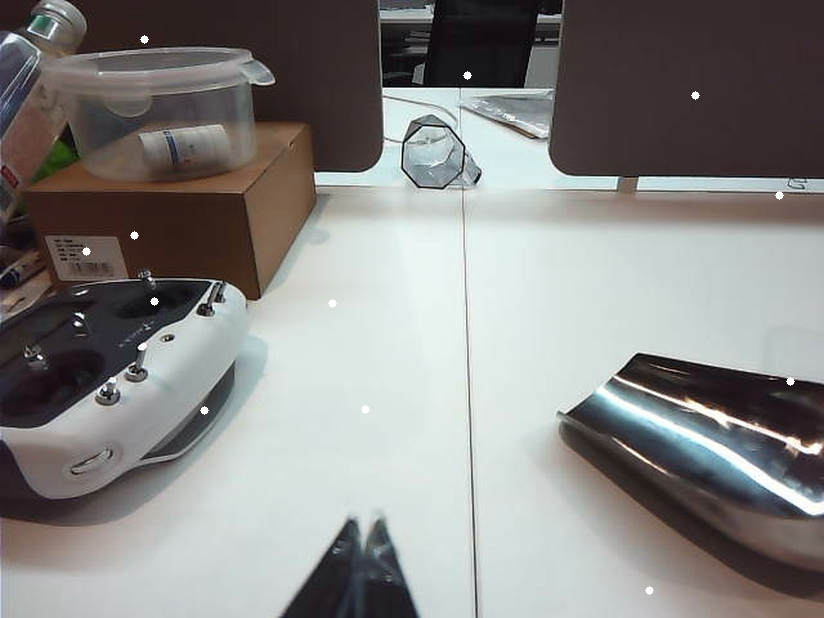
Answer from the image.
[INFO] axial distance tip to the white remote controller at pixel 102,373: 8.2 centimeters
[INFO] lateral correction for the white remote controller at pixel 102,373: left by 14.3 centimeters
